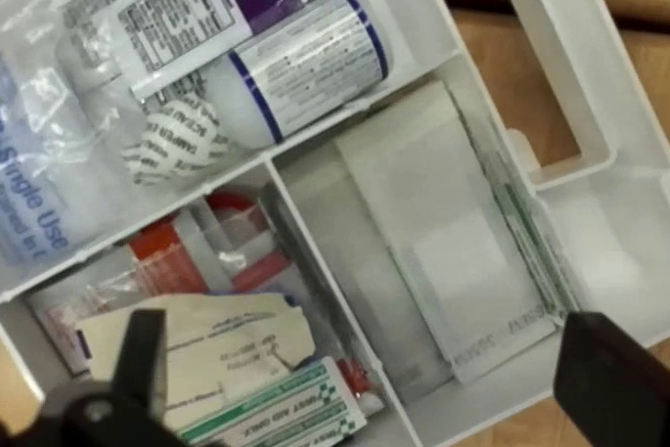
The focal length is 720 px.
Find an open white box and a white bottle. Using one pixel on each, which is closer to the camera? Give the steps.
Open white box: pixel (604, 248), depth ~ 24.6 cm
White bottle: pixel (310, 68), depth ~ 21.2 cm
Depths: 21.2 < 24.6
Closer: white bottle
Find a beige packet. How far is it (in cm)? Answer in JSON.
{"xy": [232, 338], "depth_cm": 22.4}
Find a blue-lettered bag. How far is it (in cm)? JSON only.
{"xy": [13, 167], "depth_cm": 23.3}
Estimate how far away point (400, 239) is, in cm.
23.2
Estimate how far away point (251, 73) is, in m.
0.214
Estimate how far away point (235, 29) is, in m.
0.230
